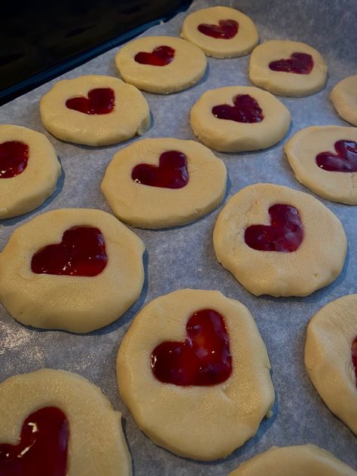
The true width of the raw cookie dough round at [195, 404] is 0.063 meters.
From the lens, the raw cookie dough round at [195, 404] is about 0.267 meters away.
